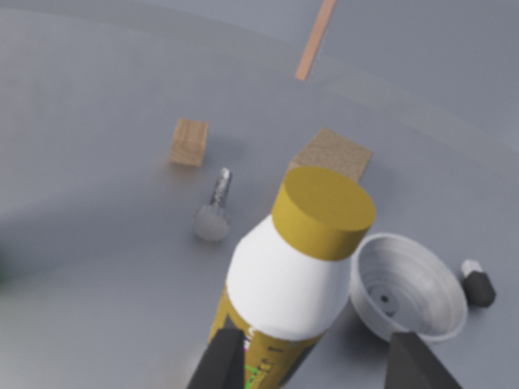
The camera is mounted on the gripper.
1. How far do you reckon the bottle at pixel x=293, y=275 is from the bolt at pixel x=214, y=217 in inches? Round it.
5 in
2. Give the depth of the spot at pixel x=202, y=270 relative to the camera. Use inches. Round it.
9 in
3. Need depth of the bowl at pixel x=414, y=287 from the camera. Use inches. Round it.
10 in
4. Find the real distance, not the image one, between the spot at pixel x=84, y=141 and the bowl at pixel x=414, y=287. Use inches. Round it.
11 in
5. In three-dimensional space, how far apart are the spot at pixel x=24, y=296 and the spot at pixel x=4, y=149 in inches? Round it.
6 in
